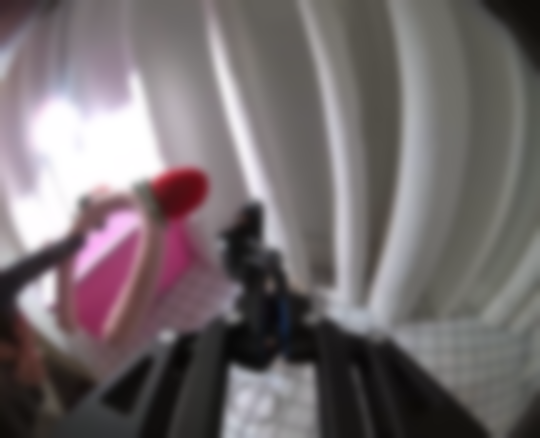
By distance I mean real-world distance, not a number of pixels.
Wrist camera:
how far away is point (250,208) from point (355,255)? About 18.4cm, straight-line.
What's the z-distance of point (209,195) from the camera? Roughly 40.2cm.
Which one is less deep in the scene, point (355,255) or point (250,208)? I'd say point (250,208).
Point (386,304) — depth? That's 27.3cm.
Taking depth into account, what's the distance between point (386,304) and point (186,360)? It's about 30.5cm.
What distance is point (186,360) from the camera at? Roughly 6.5cm.
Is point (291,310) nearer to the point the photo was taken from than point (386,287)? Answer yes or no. yes
